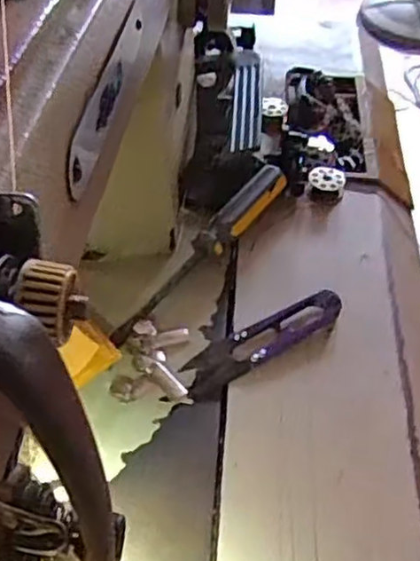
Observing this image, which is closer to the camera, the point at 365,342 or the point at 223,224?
the point at 365,342

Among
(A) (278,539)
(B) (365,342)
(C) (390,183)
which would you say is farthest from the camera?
(C) (390,183)

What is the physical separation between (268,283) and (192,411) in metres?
0.099

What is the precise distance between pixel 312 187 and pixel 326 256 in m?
0.065

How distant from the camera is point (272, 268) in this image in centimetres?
42.1

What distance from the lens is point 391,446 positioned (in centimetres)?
34.2

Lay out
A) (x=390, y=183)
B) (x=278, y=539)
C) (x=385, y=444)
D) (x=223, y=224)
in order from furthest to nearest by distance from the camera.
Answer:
(x=390, y=183) → (x=223, y=224) → (x=385, y=444) → (x=278, y=539)

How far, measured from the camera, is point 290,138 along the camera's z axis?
51.2 centimetres

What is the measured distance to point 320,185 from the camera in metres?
0.476

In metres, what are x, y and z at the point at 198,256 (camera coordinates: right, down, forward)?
(-0.007, -0.015, 0.415)

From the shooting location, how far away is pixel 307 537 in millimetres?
306

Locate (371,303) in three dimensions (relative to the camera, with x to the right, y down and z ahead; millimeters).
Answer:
(95, 13, 405)

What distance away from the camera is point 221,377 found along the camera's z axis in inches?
14.30

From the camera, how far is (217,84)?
520 millimetres

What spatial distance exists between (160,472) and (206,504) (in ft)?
0.086

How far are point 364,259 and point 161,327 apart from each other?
14.0cm

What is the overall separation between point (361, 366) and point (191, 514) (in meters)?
0.125

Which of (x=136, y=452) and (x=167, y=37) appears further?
(x=167, y=37)

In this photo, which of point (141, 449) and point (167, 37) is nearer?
point (141, 449)

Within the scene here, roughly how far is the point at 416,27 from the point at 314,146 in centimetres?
211.4

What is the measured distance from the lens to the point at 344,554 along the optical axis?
11.90 inches

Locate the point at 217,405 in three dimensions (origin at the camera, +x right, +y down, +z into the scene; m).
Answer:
(0.004, 0.063, 0.354)

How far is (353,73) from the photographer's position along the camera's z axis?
0.595m
